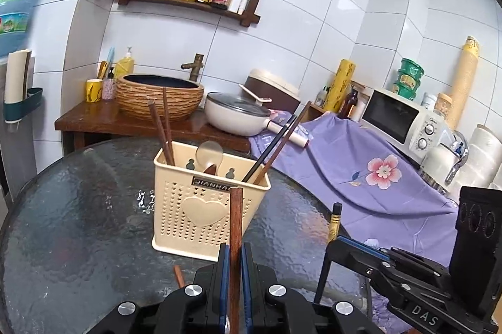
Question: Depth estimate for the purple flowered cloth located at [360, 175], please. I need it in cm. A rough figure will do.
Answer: 82

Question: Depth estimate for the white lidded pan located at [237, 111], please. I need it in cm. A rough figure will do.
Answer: 76

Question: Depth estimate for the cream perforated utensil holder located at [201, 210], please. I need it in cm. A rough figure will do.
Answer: 27

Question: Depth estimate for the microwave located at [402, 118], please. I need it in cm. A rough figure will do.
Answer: 74

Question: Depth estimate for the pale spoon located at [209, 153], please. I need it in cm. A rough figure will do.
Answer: 27

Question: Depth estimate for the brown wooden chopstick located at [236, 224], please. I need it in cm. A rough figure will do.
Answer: 12

